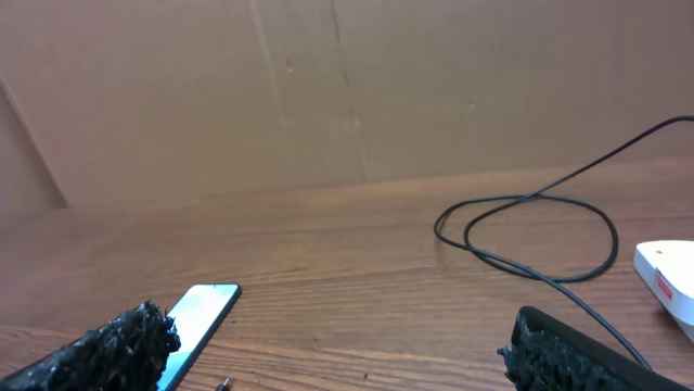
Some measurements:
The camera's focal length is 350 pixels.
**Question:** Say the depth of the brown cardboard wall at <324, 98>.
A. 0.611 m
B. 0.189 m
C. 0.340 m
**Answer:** A.

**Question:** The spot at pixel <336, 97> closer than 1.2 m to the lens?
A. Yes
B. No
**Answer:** A.

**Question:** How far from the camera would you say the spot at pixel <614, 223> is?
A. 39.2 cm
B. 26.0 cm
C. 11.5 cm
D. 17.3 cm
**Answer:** A.

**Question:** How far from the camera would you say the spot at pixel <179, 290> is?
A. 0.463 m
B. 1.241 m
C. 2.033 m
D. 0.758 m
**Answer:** A.

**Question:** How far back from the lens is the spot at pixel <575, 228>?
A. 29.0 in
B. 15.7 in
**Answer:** B.

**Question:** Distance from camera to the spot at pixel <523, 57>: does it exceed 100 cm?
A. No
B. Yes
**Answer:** A.

